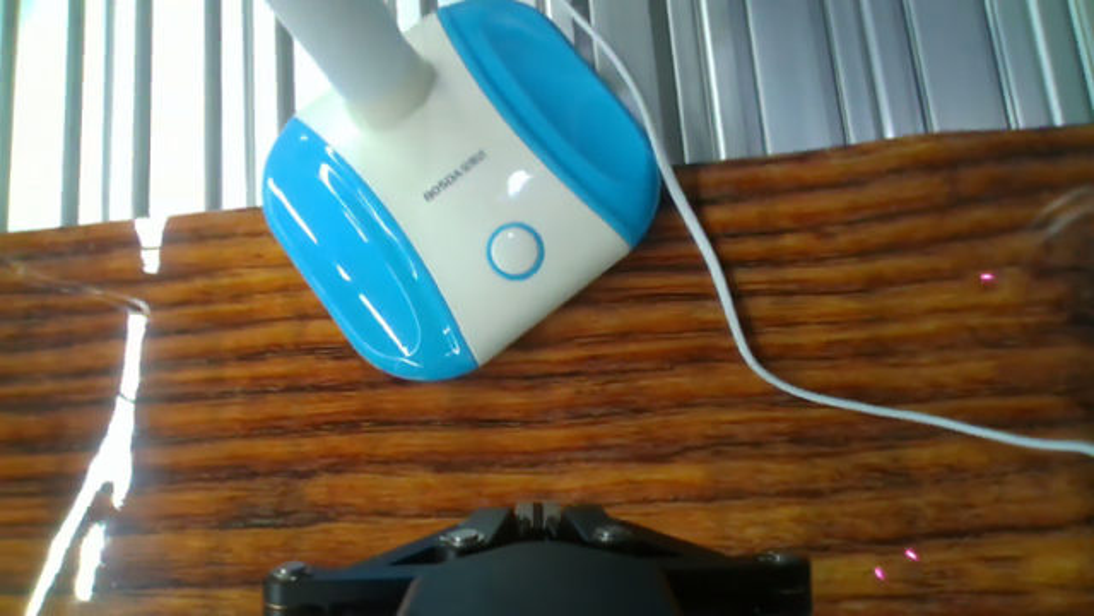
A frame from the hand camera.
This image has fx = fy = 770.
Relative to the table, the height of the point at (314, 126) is 0.031 meters.
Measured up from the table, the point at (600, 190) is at 0.028 meters.
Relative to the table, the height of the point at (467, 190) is 0.035 meters.
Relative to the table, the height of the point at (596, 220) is 0.027 meters.
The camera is 0.362 meters above the table.
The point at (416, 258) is 0.034 meters above the table.
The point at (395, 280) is 0.032 meters above the table.
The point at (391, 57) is 0.072 meters above the table.
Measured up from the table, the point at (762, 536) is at 0.000 meters.
